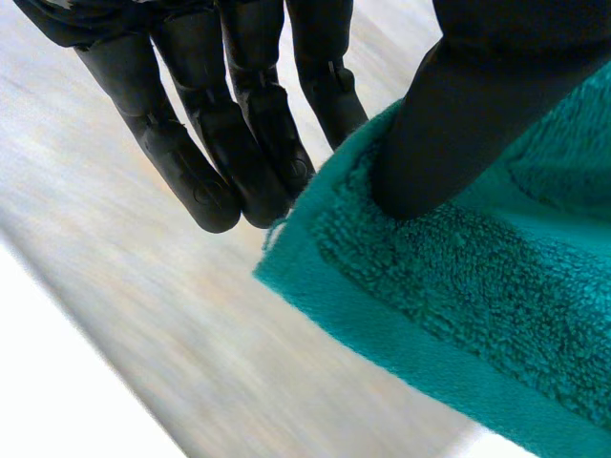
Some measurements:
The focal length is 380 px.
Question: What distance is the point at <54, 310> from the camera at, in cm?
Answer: 52.8 centimeters.

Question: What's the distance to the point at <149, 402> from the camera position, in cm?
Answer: 52.7 centimeters.

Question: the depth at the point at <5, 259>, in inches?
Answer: 20.9 inches.

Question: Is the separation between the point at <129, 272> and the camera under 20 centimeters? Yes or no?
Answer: No.

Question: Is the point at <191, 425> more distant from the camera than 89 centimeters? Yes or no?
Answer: No.

